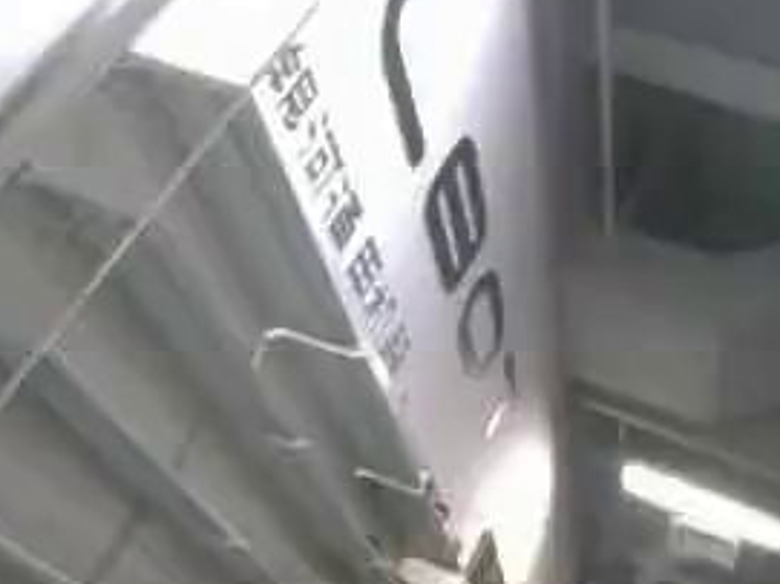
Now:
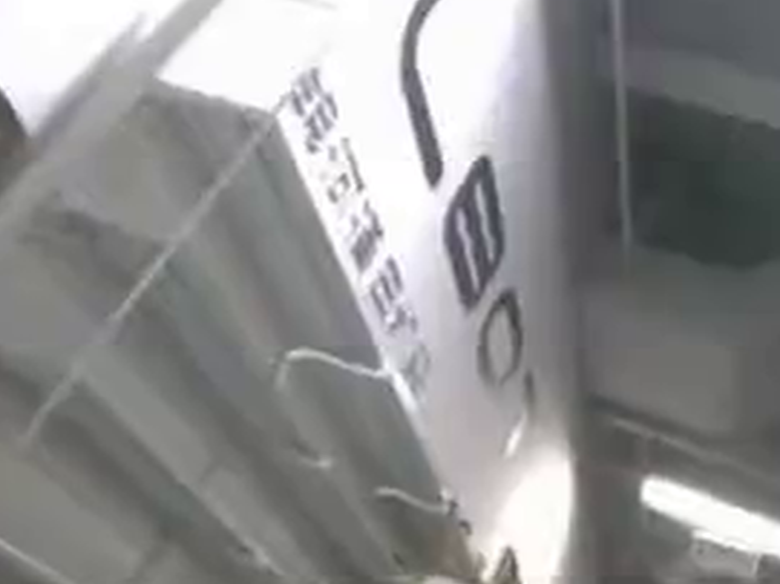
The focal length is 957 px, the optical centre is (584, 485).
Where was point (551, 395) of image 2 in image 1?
[532, 379]
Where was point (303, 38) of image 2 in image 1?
[283, 12]
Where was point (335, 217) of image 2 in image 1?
[312, 194]
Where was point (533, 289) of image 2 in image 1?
[515, 271]
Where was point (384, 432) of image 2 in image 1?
[362, 413]
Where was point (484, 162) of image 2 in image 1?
[467, 143]
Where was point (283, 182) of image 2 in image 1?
[259, 158]
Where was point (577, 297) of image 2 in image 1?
[558, 281]
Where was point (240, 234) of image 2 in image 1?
[215, 210]
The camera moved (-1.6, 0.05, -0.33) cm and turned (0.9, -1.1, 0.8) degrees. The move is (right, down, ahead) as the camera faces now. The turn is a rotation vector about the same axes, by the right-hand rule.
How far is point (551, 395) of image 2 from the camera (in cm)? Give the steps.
In image 1: (532, 379)
Lens distortion: small
With the camera's turn undone = (532, 379) rotated by (-0.9, 1.1, -0.8) degrees = (549, 395)
Shift in x = 549 - 551 = -2 px, too small to triangulate
Estimated depth ≈ 539.7 cm
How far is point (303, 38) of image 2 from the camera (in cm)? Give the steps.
In image 1: (283, 12)
Lens distortion: small
With the camera's turn undone = (283, 12) rotated by (-0.9, 1.1, -0.8) degrees = (299, 37)
Shift in x = 299 - 303 = -4 px, too small to triangulate
Estimated depth ≈ 192.3 cm
